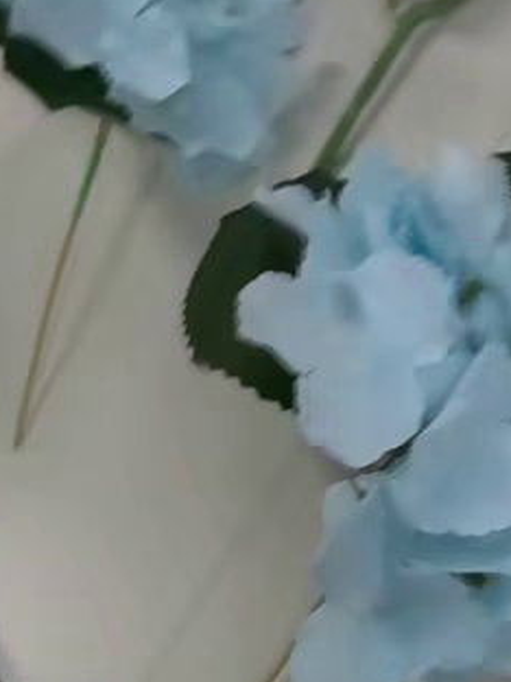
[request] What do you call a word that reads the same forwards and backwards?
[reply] A palindrome
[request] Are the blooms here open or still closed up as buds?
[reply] The blooms are open, with their petals spread wide.
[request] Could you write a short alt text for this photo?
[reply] Pale blue flowers with dark green leaves and thin stems lie scattered on a light surface.
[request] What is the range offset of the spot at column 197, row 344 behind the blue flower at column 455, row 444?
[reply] 3.1 in
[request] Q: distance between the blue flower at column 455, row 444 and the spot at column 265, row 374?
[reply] 3.0 in
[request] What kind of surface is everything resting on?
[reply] A plain, pale beige surface
